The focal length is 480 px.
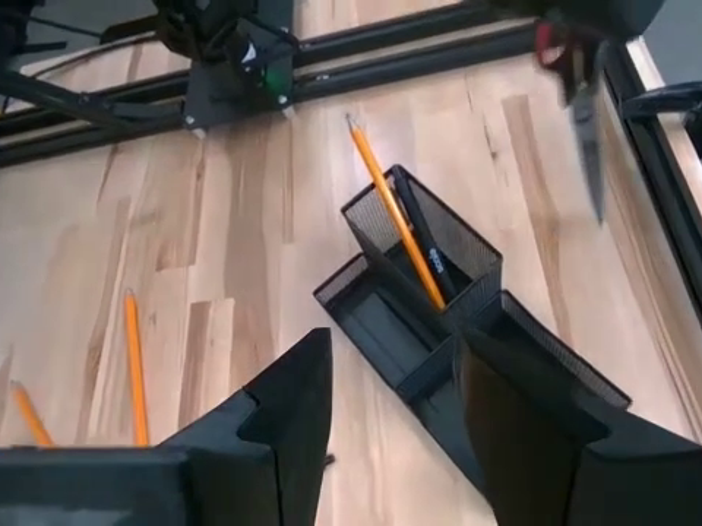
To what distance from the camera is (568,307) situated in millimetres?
358

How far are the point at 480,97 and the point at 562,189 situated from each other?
129mm

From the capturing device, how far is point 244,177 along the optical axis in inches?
19.35

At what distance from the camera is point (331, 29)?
1.824ft

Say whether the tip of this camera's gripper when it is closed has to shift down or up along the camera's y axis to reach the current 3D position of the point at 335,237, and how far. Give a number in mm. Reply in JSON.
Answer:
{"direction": "up", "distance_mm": 43}

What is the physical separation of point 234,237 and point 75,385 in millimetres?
197

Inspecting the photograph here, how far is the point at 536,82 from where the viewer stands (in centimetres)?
45.6

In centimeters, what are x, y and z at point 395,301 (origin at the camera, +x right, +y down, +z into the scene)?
(3.6, 3.1, 38.7)

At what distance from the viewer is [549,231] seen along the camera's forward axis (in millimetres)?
388

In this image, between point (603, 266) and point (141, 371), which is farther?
point (141, 371)

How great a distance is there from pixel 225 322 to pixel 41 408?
0.618 feet

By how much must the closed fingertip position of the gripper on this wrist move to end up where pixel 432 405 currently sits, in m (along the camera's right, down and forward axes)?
(0.049, 0.086, 0.242)

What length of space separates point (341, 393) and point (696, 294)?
0.887ft

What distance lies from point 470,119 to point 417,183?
174 mm

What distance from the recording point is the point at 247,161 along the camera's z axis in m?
0.500

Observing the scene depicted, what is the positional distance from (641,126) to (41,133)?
2.192 ft

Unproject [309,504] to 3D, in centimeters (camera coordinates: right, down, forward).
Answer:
(-0.7, 4.0, 7.9)

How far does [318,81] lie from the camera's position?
504mm

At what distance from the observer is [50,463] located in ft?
0.115

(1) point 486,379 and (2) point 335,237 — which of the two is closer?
(1) point 486,379

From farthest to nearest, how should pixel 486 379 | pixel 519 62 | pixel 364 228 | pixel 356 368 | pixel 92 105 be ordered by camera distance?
1. pixel 92 105
2. pixel 519 62
3. pixel 356 368
4. pixel 364 228
5. pixel 486 379

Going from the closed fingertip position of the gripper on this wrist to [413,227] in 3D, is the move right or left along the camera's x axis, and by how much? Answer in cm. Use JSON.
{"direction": "right", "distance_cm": 3.3}

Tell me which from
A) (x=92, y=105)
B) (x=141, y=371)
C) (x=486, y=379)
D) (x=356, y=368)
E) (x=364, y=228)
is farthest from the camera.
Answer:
(x=92, y=105)

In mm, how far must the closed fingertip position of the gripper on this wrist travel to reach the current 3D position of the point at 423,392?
260

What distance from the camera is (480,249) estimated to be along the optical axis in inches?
11.55

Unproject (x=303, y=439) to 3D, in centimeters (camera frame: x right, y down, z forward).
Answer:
(-0.7, 2.7, 7.3)

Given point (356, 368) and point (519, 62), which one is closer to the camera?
point (356, 368)
